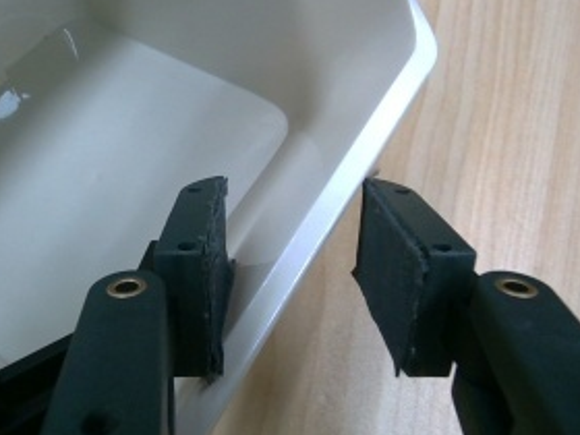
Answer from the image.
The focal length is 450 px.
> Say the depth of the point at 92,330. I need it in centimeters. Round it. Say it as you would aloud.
six centimetres
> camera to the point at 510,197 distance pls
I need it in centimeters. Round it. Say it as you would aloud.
seventeen centimetres
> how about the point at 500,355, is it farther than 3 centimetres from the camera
yes
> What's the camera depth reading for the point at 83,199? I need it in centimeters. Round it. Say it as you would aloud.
sixteen centimetres
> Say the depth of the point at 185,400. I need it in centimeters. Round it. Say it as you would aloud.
nine centimetres
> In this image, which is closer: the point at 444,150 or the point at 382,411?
the point at 382,411
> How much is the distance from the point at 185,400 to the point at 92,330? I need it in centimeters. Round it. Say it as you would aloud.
three centimetres
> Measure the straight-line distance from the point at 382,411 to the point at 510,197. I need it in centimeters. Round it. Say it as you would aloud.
nine centimetres
